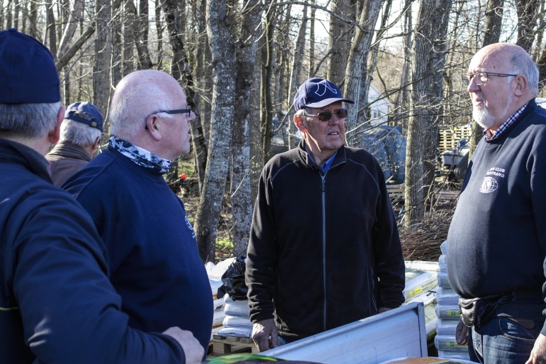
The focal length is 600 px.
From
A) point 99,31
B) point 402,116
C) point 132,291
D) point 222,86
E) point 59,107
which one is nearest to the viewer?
point 59,107

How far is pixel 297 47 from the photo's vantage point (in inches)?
673

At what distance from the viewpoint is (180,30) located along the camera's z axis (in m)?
16.1

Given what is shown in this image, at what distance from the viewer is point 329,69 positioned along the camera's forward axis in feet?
34.5

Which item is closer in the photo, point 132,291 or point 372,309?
point 132,291

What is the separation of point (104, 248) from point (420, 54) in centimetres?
965

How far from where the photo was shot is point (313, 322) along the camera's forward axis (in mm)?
3614

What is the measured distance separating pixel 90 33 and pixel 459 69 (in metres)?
7.01

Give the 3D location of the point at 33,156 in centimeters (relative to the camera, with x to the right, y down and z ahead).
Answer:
(-71, -8, 179)

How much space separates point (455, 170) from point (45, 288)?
1830cm

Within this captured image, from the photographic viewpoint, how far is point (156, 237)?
2.31m

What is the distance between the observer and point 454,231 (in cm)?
332

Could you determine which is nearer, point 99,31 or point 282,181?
point 282,181

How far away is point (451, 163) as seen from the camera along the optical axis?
20.5m

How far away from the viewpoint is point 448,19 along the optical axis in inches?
448

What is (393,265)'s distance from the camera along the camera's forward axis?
12.3ft

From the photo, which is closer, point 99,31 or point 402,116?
point 402,116

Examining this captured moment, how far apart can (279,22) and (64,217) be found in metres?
12.1

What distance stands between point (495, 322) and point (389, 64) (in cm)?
3753

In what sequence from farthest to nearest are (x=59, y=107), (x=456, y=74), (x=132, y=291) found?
1. (x=456, y=74)
2. (x=132, y=291)
3. (x=59, y=107)

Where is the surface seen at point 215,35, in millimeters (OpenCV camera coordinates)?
(-763, -1953, 8015)

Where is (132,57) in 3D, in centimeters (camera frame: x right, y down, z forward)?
(-358, -318, 1528)

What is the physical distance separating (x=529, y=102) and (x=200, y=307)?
2.05 meters
